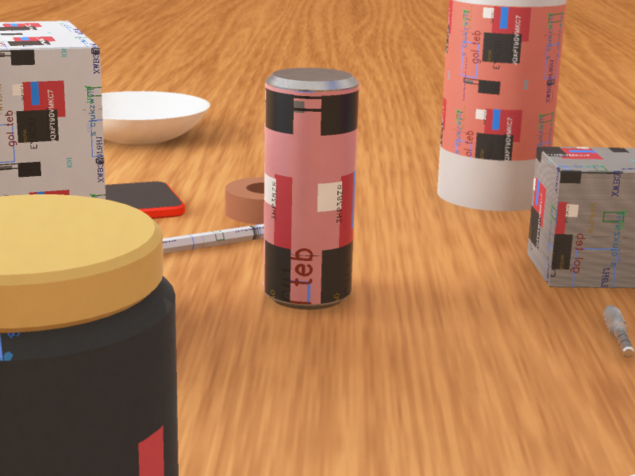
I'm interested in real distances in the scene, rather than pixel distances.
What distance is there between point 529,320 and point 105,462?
1.275 feet

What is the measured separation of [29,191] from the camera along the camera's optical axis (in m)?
0.511

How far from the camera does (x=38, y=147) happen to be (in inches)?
19.92

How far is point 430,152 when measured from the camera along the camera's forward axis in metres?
1.006

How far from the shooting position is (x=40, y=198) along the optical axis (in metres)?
0.318

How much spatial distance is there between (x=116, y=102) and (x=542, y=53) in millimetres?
461

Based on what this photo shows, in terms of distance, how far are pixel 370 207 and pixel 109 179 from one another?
221 mm

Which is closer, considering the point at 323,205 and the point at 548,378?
the point at 548,378

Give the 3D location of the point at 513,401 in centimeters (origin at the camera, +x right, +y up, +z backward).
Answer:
(9.6, -7.9, -52.5)

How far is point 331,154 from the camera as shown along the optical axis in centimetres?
59.9

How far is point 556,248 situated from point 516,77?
0.597ft

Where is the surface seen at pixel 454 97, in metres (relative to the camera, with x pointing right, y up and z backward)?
(0.105, 0.107, -0.826)

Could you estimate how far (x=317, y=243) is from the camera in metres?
0.613

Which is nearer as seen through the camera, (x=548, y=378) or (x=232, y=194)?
(x=548, y=378)

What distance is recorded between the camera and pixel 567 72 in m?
1.462

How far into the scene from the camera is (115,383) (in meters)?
0.273

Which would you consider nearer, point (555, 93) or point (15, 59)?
point (15, 59)
